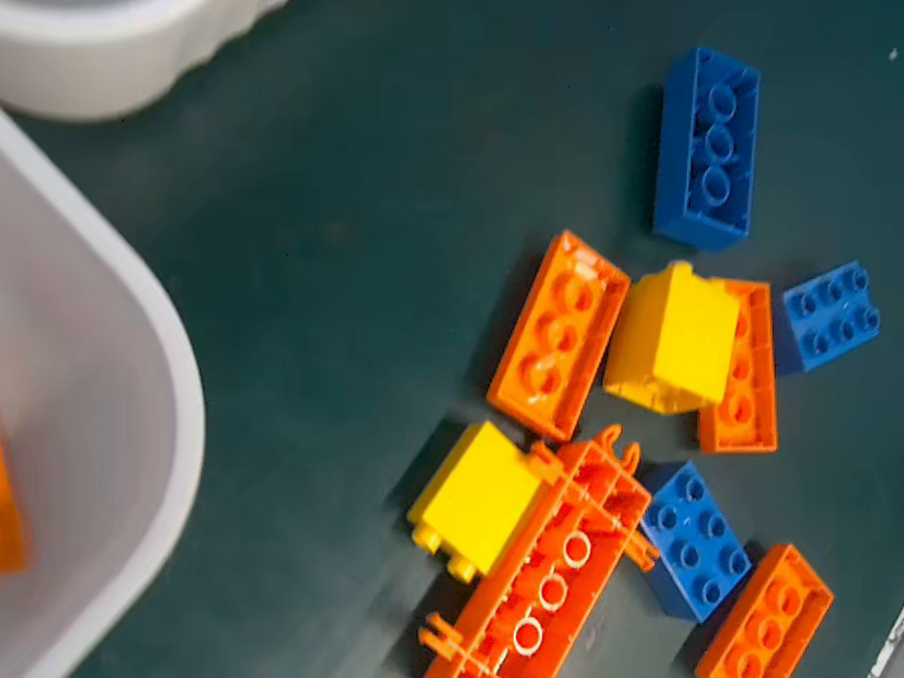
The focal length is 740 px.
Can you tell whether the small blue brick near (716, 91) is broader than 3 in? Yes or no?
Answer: No
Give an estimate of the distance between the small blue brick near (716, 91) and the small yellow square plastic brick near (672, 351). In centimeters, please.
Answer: 10.5 cm
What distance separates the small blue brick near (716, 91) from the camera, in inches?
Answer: 11.3 in
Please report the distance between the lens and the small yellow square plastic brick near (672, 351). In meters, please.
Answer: 0.259 m
